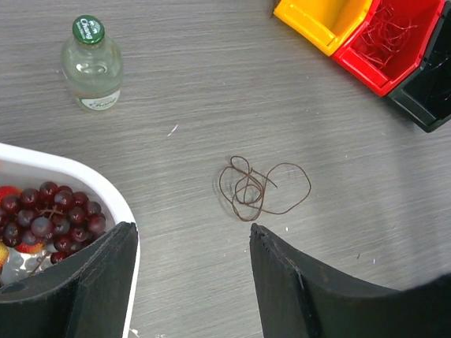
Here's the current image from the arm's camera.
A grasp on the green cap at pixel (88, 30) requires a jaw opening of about 2.7 cm.
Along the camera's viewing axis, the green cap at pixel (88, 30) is 27.0 cm out.
